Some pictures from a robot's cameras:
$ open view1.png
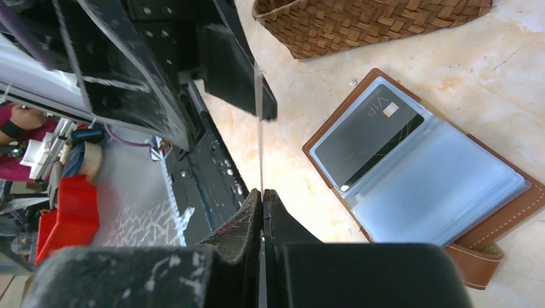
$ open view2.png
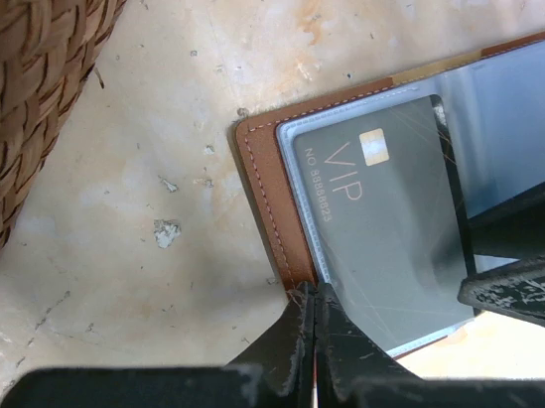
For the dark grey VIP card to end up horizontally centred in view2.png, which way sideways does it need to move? Left
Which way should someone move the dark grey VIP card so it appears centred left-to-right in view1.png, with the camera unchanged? Left
